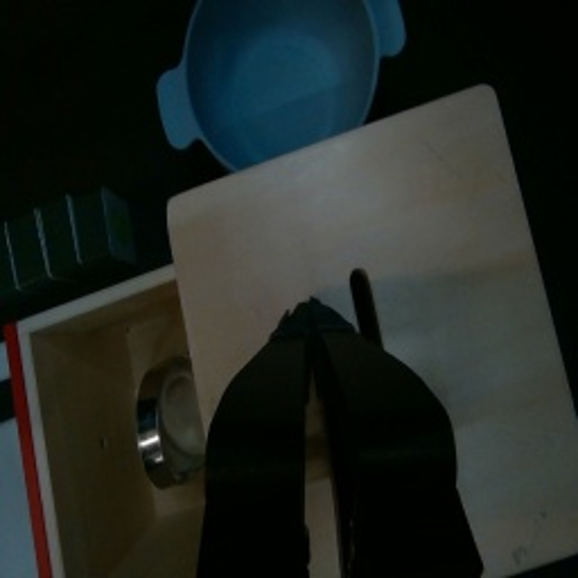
Please tell me the depth of the surface at column 463, row 265 as seen from the camera. (Unit: centimetres) Reply in plain English. The surface at column 463, row 265 sits 13.6 centimetres from the camera.
Depth of the surface at column 500, row 163 from the viewer? (Unit: centimetres) Reply in plain English. Measured from the camera, the surface at column 500, row 163 is 13.6 centimetres away.
Seen from the camera, which is farther off, the surface at column 109, row 145 or the surface at column 461, row 278? Reply in plain English. Depth comparison of the surface at column 109, row 145 and the surface at column 461, row 278: the farther is the surface at column 109, row 145.
In this picture, how far from the camera is the surface at column 497, row 147? (Unit: centimetres) Reply in plain English. Measured from the camera, the surface at column 497, row 147 is 13.7 centimetres away.
Give me the depth of the surface at column 269, row 224. (Unit: centimetres) Reply in plain English. The surface at column 269, row 224 lies at roughly 13.8 centimetres from the camera.
Give me the range from the camera to the surface at column 414, row 240. (Unit: centimetres) Reply in plain English. Relative to the camera, the surface at column 414, row 240 sits at a depth of 13.6 centimetres.
